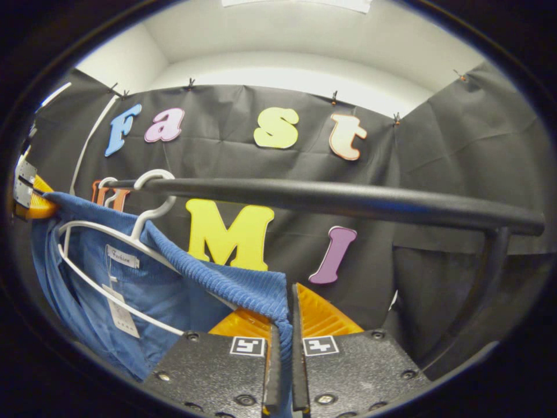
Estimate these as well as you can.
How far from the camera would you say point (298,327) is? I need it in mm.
approximately 78 millimeters
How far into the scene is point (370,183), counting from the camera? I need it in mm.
approximately 756 millimeters
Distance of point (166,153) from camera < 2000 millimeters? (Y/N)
Y
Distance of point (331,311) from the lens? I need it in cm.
approximately 9.3 centimeters
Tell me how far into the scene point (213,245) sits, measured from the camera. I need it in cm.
approximately 66.8 centimeters
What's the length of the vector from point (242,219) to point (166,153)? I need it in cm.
approximately 48.7 centimeters
